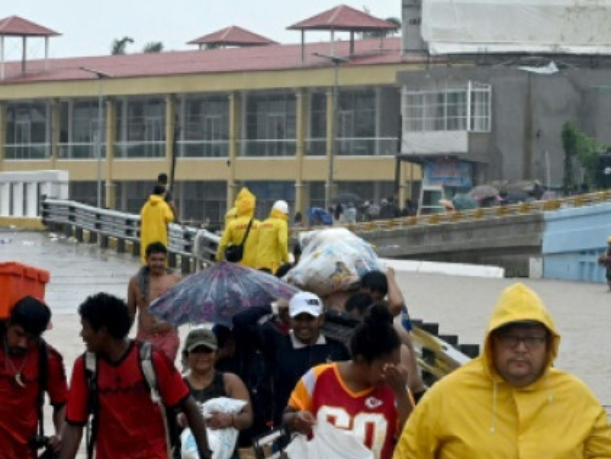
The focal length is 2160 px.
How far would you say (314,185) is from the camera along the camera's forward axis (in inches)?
2773

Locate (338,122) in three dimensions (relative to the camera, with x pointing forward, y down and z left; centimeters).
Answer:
(6937, -341, -107)

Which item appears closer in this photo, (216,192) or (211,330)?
(211,330)

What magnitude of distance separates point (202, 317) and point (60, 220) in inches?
1184

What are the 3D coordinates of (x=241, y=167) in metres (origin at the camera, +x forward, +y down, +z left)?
(71.93, -2.05, 2.12)

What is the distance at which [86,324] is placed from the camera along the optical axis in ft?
32.9

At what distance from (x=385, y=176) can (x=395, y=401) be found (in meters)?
59.5

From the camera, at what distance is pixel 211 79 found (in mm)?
71937

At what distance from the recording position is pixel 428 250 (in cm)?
5253

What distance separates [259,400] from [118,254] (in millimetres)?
24591

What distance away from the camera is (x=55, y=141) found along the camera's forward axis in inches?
3075

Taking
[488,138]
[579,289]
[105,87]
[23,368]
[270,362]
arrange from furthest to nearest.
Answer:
1. [105,87]
2. [488,138]
3. [579,289]
4. [270,362]
5. [23,368]

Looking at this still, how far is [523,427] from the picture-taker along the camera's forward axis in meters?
6.25

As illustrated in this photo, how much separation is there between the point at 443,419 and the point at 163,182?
22733 millimetres

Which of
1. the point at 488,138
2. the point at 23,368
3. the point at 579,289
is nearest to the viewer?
the point at 23,368

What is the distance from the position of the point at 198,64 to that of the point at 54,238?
33244 millimetres

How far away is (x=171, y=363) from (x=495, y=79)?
54.6 meters

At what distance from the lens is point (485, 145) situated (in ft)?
209

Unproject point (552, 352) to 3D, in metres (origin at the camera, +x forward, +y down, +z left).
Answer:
(6.27, 0.36, -0.72)

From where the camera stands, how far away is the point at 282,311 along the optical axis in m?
11.8

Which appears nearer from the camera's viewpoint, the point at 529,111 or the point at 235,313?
the point at 235,313

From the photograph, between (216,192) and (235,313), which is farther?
(216,192)

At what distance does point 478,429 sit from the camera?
627 cm
